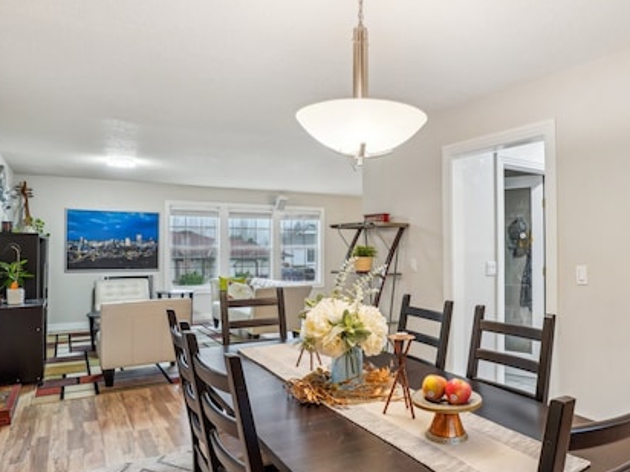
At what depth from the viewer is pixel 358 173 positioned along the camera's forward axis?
7.01 m

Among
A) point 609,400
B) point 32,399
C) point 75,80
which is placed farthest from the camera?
point 32,399

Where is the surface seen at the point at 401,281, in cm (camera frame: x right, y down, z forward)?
(78, 41, 423)

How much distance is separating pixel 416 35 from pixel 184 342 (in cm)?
195

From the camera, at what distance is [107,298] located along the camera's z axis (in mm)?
7378

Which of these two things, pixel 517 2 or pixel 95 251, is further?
pixel 95 251

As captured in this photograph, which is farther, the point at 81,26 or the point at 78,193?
the point at 78,193

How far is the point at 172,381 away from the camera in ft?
15.3

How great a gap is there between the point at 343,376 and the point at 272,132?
11.1 feet

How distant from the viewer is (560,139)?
2867 mm

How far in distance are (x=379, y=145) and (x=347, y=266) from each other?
54 centimetres

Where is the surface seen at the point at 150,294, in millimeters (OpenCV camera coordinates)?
(-2451, 900, 7644)

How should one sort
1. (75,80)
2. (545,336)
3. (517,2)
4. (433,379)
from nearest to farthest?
(433,379) < (545,336) < (517,2) < (75,80)

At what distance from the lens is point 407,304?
2.48 meters

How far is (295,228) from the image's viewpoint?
30.7ft

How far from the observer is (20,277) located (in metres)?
5.02

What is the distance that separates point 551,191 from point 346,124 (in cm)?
172

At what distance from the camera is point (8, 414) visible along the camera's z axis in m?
3.63

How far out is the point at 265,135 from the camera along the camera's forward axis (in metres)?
4.87

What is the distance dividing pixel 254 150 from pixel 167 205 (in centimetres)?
327

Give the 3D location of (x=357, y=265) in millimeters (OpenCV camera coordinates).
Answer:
(364, 248, 4044)

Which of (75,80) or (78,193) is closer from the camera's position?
(75,80)

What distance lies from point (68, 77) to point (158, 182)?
4.92m
